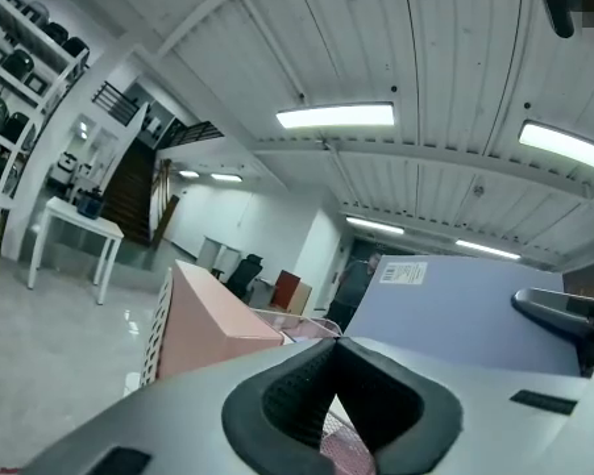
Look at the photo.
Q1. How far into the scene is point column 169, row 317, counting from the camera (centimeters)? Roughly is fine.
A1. 25 centimeters

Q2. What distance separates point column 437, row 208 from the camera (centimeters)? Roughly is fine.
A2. 289 centimeters

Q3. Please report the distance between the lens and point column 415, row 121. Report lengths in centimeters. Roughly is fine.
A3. 166 centimeters

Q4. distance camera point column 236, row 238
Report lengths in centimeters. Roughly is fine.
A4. 458 centimeters

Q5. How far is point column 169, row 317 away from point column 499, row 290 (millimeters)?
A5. 408 millimeters

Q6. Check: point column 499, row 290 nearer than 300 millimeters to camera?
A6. yes

